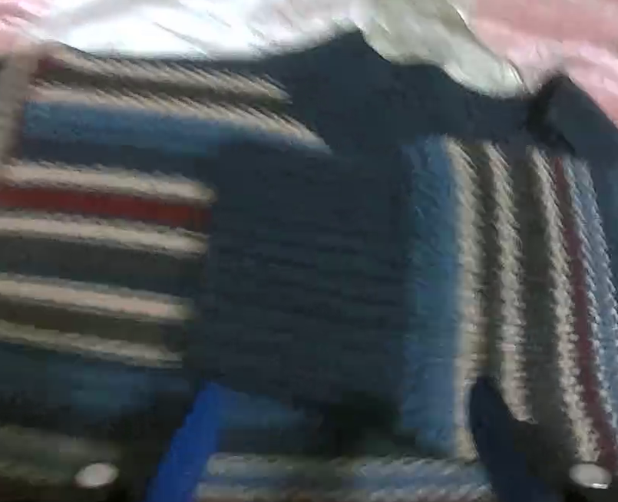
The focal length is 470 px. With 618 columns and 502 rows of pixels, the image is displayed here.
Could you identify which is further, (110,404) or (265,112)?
(265,112)

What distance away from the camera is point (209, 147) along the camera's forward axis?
0.583ft

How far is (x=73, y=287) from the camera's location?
0.467 feet

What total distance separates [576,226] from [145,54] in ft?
0.689

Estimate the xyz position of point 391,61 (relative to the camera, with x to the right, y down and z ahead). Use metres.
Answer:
(0.039, -0.094, 0.216)

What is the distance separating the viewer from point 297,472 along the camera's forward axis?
0.130 m

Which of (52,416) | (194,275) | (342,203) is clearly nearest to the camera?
(52,416)

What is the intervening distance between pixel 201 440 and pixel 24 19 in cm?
22.9

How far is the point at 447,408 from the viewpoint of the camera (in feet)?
0.482

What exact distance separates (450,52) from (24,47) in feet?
0.723

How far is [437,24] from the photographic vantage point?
0.780ft

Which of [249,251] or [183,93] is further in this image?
[183,93]

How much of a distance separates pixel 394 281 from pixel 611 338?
0.320 ft

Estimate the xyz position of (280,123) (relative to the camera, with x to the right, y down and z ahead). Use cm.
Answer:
(-1.2, -5.2, 18.9)

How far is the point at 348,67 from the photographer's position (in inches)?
8.22

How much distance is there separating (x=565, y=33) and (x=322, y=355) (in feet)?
0.911

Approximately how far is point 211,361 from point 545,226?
144 mm

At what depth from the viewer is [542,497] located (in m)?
0.069

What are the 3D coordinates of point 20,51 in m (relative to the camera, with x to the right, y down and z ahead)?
(-0.141, -0.097, 0.183)

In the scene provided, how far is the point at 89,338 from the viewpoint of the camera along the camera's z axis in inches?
5.35

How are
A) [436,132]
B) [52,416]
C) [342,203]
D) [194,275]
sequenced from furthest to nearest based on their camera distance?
[436,132]
[342,203]
[194,275]
[52,416]

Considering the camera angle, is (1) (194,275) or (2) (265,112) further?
(2) (265,112)

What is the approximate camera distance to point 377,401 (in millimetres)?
145
